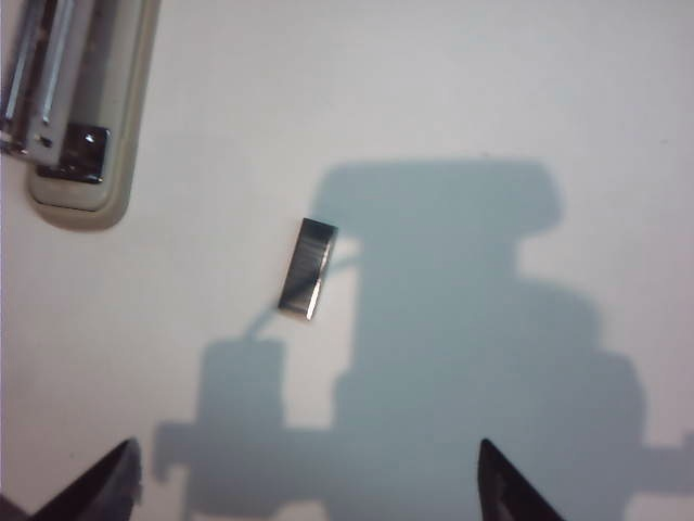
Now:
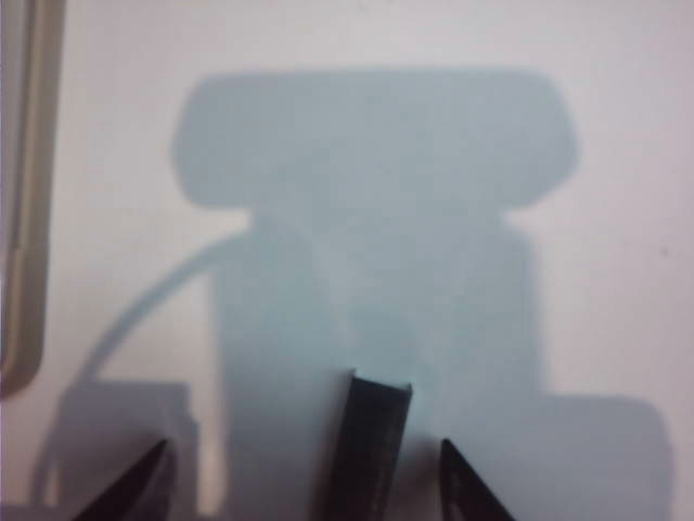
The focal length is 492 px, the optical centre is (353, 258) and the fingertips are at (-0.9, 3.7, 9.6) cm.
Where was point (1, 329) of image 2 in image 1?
[109, 182]
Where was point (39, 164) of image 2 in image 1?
[140, 91]
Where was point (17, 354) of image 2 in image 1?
[113, 202]
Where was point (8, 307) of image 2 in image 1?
[114, 170]
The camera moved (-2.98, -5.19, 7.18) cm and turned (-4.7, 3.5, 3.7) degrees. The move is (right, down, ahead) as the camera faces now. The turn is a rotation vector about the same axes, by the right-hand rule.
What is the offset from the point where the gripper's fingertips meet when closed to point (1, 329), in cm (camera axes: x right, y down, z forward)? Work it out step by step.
Same point in image 1: (109, 182)
Lens distortion: small
Without the rotation = (109, 182) rotated by (4.7, -3.5, -3.7) degrees = (60, 155)
Disparity in y = 155 - 329 = -174 px
Pixels from centre = 155 - 258 = -103 px
Depth = (focal length * move down - pixels from centre * move ahead) / disparity = (492 * (-5.19) - (-103) * 7.18) / (-174) = (-2553.48 - (-739.54)) / (-174) = -1813.94 / (-174) = 10.4 cm
Right of the camera = (x - centre x) * depth / focal length = (1 - 353) * 10.4 / 492 = -7.4 cm
Down from the camera = (y - centre y) * depth / focal length = (329 - 258) * 10.4 / 492 = 1.5 cm
From the fingertips = (right, down, depth) - fingertips = (-7.4, 1.5, 10.4) - (-0.9, 3.7, 9.6) = (-6.5, -2.2, 0.8) cm
Between the fingers? no
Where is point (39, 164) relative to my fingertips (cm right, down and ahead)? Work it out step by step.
Same point in image 1: (140, 91)
Lens distortion: small
Without the rotation = (140, 91) rotated by (4.7, -3.5, -3.7) degrees = (83, 55)
Disparity in y = 55 - 164 = -109 px
Pixels from centre = 55 - 258 = -203 px
Depth = (focal length * move down - pixels from centre * move ahead) / disparity = (492 * (-5.19) - (-203) * 7.18) / (-109) = (-2553.48 - (-1457.54)) / (-109) = -1095.94 / (-109) = 10.1 cm
Right of the camera = (x - centre x) * depth / focal length = (39 - 353) * 10.1 / 492 = -6.4 cm
Down from the camera = (y - centre y) * depth / focal length = (164 - 258) * 10.1 / 492 = -1.9 cm
From the fingertips = (right, down, depth) - fingertips = (-6.4, -1.9, 10.1) - (-0.9, 3.7, 9.6) = (-5.5, -5.6, 0.5) cm
Between the fingers? no
